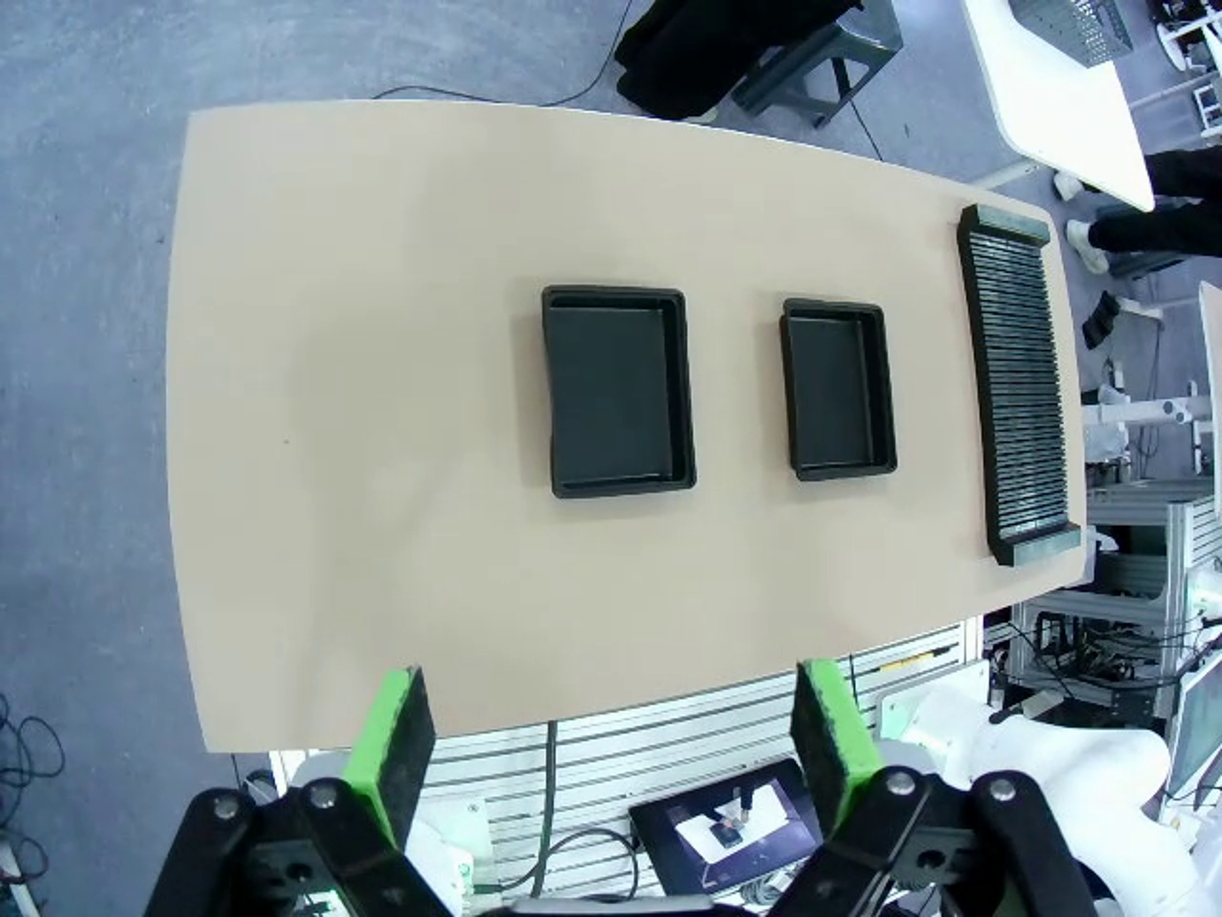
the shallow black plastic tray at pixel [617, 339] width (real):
12.9 cm
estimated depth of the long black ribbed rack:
81.8 cm
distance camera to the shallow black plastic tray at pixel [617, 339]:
64.6 cm
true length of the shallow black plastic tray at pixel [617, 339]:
19.0 cm
